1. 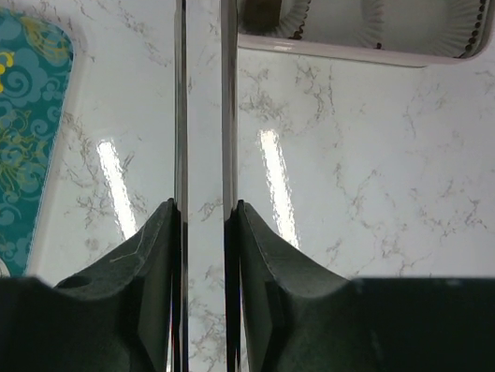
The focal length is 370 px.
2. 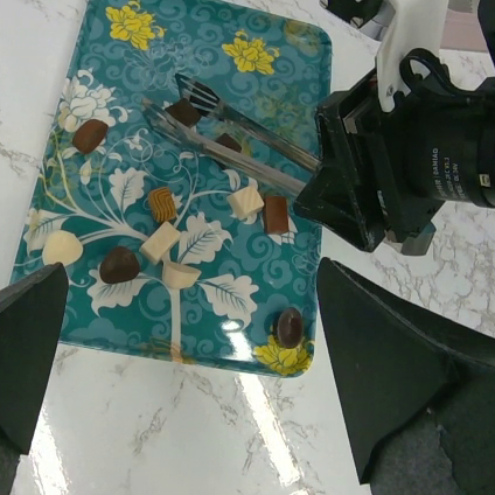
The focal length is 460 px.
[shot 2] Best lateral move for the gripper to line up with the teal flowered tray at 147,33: left.
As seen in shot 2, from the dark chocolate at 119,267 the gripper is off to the right.
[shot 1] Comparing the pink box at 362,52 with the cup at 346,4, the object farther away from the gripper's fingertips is the cup.
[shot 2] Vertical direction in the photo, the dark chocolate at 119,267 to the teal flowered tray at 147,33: up.
